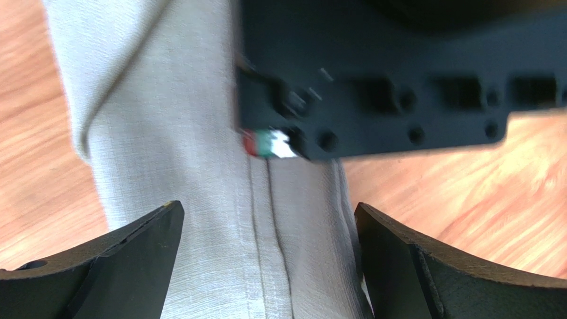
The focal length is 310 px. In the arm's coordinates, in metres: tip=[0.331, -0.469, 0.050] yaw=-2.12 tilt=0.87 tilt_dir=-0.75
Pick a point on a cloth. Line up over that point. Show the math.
Cloth: at (266, 280)
Spot straight below the gripper: (257, 204)
Gap right in the image ~ 0.005 m
Gap up in the image ~ -0.045 m
Image right, in the arm's axes = (cos(yaw), sin(yaw)) = (cos(-2.12), sin(-2.12)) = (-0.522, -0.853)
Image up, in the arm's axes = (-sin(yaw), cos(yaw)) = (0.853, -0.522)
Move = gap right * image right + gap up * image up = 0.005 * (-0.522, -0.853) + (-0.045) * (0.853, -0.522) = (-0.041, 0.019) m
Target = tip + move = (0.331, -0.469) + (-0.041, 0.019) = (0.290, -0.450) m
Length of the move = sqrt((-0.041)**2 + 0.019**2) = 0.045 m
Lined up before moving (within 0.02 m)? 0.045 >= 0.02, so no
